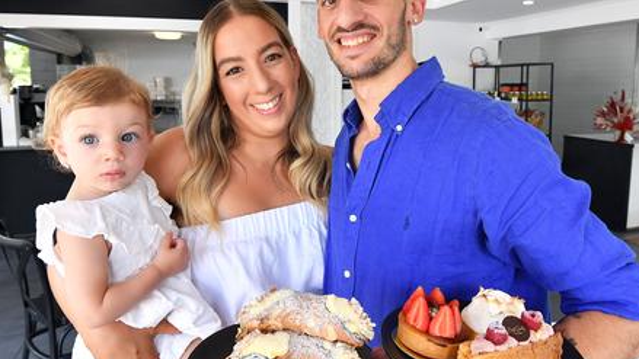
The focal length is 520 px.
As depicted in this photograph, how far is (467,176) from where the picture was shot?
0.99m

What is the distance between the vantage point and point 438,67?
1209 mm

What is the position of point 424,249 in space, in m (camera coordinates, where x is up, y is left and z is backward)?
(-0.14, -0.22, -1.06)

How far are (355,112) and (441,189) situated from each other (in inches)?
15.1

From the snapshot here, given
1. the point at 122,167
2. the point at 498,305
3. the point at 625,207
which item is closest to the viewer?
the point at 498,305

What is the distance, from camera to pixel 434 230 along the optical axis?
3.42ft

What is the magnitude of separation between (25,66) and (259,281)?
20.9ft

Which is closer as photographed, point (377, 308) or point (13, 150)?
point (377, 308)

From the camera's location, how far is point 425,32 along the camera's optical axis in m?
8.81

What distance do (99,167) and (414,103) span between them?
0.74m

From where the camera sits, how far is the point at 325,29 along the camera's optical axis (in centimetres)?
121

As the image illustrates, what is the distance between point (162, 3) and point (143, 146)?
5.94m

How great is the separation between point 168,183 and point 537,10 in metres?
7.69

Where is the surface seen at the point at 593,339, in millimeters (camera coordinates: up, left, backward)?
(-279, -477, -895)

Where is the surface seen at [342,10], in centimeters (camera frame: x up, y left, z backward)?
(39, -5, -117)

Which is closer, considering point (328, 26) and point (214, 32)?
point (328, 26)

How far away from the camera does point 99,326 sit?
113cm

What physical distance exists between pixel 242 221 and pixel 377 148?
1.61ft

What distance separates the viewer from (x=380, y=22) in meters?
1.17

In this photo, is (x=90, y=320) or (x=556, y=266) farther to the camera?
(x=90, y=320)

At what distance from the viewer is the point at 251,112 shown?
1.47m

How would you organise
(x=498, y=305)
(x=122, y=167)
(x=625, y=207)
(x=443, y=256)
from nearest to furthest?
(x=498, y=305)
(x=443, y=256)
(x=122, y=167)
(x=625, y=207)

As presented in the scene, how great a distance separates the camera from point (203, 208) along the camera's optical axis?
142 cm
